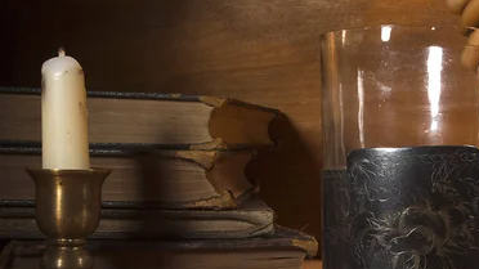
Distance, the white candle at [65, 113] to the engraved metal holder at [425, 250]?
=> That's roughly 15.3 centimeters.
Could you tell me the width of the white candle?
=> My estimate is 1.7 centimeters.
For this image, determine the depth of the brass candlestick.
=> The camera is 62.8 centimeters from the brass candlestick.
